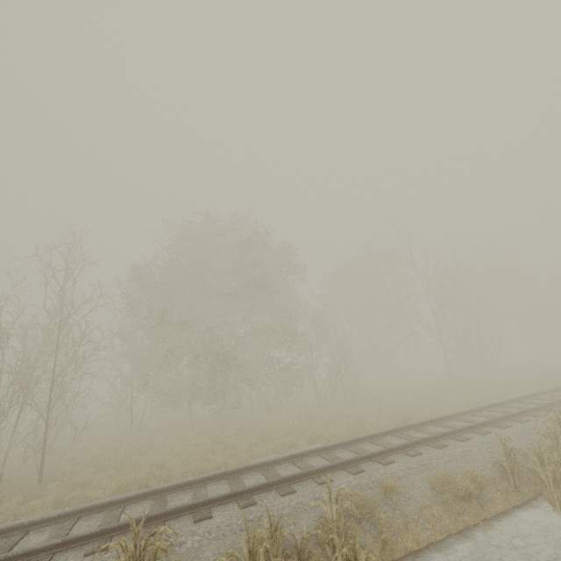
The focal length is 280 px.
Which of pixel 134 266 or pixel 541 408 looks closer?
pixel 541 408

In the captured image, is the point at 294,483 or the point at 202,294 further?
the point at 202,294

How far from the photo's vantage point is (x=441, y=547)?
5.50 m

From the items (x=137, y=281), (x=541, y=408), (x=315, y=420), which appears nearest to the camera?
(x=541, y=408)

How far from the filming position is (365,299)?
98.0 ft

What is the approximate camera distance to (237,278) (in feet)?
64.2

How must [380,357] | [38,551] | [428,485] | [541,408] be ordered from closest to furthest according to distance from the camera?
[38,551] < [428,485] < [541,408] < [380,357]

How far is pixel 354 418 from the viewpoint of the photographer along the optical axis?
47.7 ft

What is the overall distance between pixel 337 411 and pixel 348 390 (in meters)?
2.55

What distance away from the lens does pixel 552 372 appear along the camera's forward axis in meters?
20.8

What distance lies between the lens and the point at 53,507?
28.8ft

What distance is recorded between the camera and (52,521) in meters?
6.71

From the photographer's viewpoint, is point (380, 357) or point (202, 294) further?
point (380, 357)

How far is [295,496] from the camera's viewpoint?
21.7 feet

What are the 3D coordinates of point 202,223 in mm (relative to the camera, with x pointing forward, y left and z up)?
(24156, 6681, 4869)

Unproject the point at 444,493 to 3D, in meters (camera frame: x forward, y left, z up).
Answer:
(6.39, -3.74, -4.86)

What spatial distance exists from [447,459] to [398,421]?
488 cm

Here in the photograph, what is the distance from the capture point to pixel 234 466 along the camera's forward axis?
1050 centimetres

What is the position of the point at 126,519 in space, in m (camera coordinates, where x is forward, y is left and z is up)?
(6.54, 3.59, -5.57)

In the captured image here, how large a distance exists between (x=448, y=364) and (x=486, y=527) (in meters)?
20.4

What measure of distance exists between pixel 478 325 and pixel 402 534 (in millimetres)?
25951
